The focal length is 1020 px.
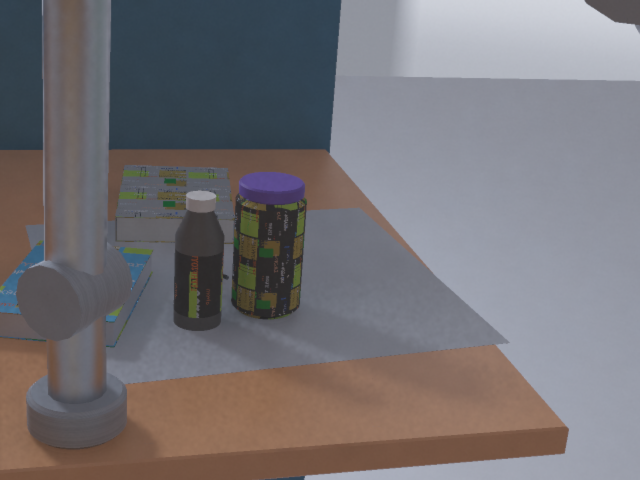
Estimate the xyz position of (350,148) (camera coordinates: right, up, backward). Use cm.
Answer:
(13.3, 40.0, -448.3)

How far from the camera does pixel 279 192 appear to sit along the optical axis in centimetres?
104.8

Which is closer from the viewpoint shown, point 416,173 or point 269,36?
point 269,36

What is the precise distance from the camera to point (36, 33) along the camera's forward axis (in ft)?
5.130

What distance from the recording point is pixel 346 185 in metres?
1.557

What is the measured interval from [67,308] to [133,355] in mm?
215

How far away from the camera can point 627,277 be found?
3.298 metres

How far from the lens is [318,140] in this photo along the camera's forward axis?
5.707 feet

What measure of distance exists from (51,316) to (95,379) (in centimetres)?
7.3

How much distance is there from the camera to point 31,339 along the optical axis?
1018 mm

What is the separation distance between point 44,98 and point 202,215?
29.1 cm

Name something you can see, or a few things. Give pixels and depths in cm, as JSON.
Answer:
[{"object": "book", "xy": [164, 201], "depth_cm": 133.2}]

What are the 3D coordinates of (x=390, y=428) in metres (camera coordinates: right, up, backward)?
(0.063, -0.168, -0.911)

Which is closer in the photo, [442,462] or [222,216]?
[442,462]

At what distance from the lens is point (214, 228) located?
3.399ft

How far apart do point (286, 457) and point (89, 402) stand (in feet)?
0.563

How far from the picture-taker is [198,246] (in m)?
1.029
